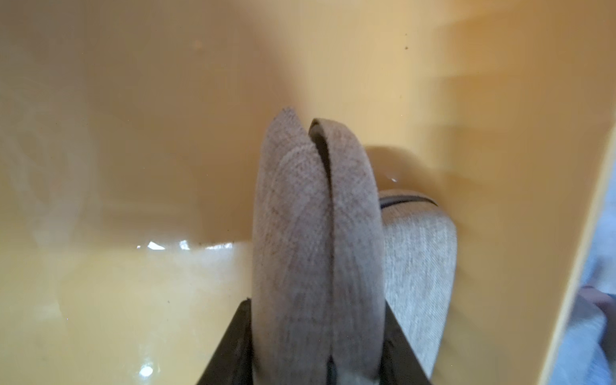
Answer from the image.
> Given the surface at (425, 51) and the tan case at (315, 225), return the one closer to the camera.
tan case at (315, 225)
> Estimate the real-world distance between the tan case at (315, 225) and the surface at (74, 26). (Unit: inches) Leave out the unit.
3.8
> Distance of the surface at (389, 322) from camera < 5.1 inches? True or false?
true
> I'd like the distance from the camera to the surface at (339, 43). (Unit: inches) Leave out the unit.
4.2
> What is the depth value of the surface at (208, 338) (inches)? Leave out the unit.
5.3
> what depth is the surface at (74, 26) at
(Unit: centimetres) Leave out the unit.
8.0
